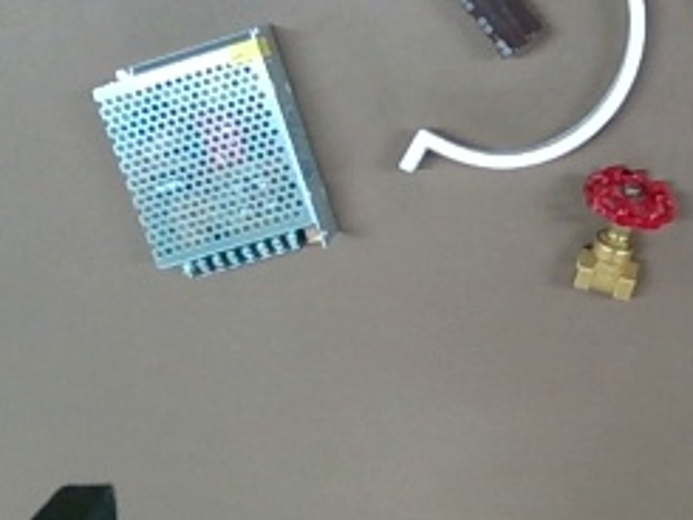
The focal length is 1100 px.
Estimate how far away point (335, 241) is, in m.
0.66
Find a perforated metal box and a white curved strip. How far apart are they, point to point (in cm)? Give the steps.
Perforated metal box: at (202, 122), depth ≈ 61.3 cm
White curved strip: at (561, 145), depth ≈ 61.5 cm
Difference across the image ≈ 20.1 cm
Depth difference = 61.5 − 61.3 = 0.2 cm
Total distance = √(difference across the image² + depth difference²) = √(20.1² + 0.2²) = 20.1 cm
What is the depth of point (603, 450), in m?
0.67
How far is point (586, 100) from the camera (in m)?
0.64
